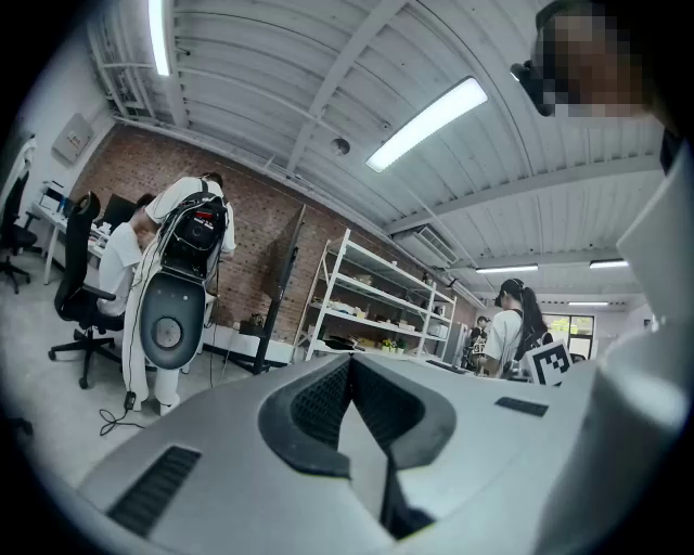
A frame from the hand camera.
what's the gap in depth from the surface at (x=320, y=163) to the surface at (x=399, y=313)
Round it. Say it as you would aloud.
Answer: Four feet
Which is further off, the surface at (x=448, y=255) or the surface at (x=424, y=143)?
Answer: The surface at (x=448, y=255)
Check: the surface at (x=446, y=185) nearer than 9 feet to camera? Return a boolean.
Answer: True
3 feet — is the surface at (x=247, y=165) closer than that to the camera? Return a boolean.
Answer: False
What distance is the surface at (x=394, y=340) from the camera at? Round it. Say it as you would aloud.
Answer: Ten feet
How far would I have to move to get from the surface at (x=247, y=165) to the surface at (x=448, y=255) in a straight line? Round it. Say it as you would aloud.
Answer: Twelve feet
